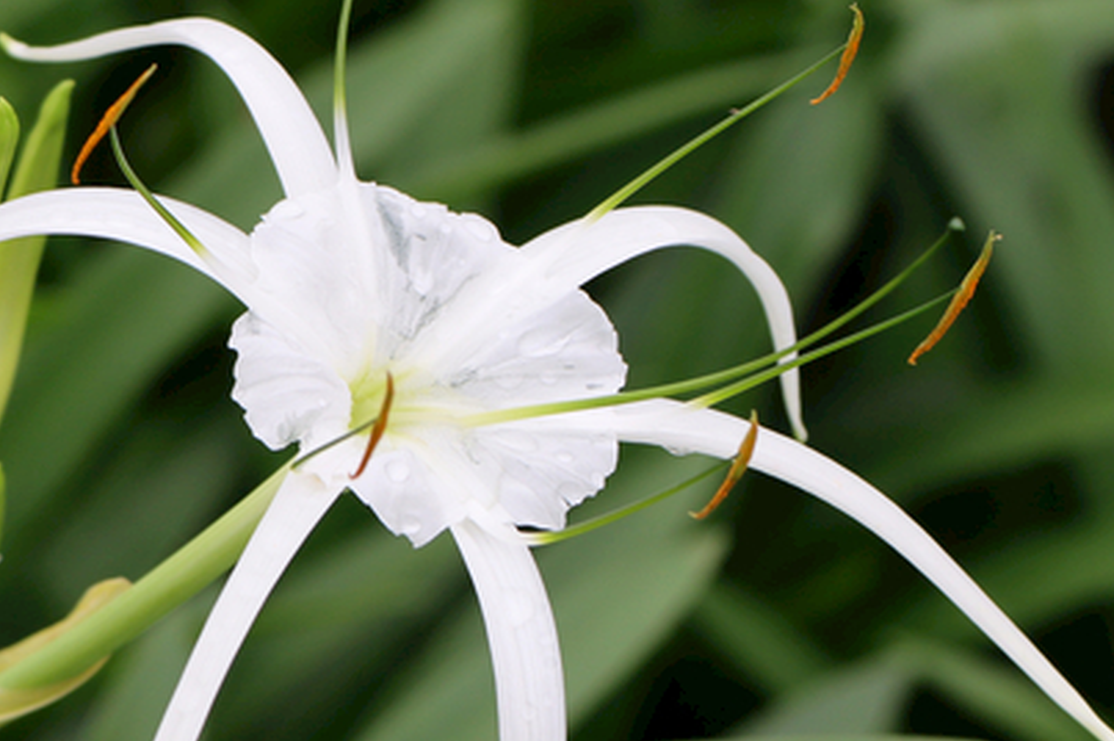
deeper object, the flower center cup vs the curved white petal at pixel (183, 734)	the flower center cup
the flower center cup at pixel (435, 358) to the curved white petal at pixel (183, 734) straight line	6.7 cm
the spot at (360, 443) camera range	30.8 cm
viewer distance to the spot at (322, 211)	31.3 cm
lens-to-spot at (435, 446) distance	31.5 cm
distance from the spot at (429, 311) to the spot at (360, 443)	2.3 cm
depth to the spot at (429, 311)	32.0 cm
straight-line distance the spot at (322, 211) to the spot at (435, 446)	3.4 cm
